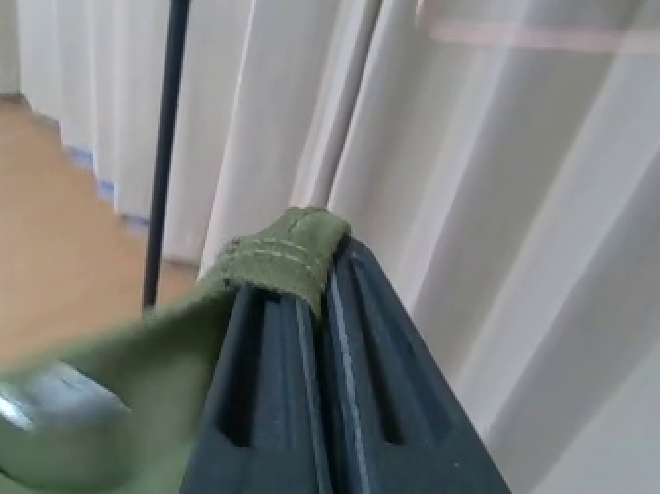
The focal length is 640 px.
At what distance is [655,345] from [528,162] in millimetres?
259

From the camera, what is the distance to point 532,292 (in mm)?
901

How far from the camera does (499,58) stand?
0.767 meters

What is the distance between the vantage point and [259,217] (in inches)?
43.42

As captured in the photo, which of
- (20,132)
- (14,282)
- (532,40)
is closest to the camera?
(532,40)

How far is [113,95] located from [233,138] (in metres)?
0.368

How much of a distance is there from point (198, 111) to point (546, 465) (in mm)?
800

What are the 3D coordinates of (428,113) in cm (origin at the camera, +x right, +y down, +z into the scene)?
(12.5, -17.2, 86.2)

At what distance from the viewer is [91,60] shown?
46.73 inches

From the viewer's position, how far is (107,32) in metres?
1.144

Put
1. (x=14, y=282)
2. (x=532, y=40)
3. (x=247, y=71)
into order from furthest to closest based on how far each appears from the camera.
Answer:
1. (x=14, y=282)
2. (x=247, y=71)
3. (x=532, y=40)

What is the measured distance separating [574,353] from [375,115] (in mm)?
404

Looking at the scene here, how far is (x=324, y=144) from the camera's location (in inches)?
38.49

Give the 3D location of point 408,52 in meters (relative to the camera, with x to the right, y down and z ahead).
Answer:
(0.093, -0.235, 0.805)

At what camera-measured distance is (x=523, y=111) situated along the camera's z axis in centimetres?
75.3

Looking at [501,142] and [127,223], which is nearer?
[501,142]

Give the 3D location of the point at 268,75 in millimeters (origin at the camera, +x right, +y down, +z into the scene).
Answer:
(-89, -243, 925)

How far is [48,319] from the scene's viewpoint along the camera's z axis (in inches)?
47.06

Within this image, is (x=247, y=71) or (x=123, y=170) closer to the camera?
(x=247, y=71)

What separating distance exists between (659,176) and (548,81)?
0.160 m

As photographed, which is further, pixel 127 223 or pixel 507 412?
pixel 127 223

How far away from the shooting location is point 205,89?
110.2 centimetres

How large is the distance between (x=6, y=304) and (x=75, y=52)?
519 millimetres
